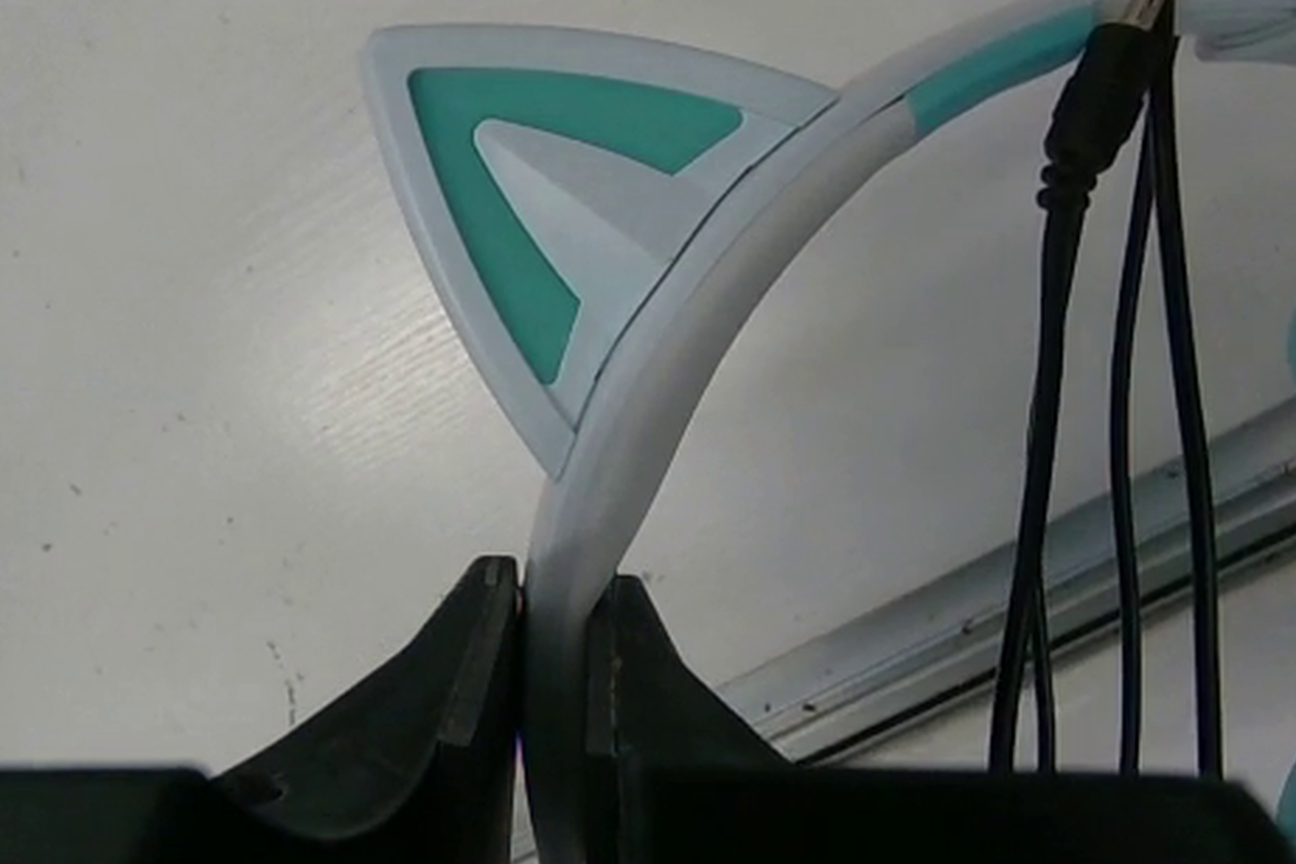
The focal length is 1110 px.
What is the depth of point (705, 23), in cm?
32.7
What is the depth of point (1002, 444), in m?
0.34
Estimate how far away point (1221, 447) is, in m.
0.33
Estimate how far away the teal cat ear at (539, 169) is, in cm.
12.0
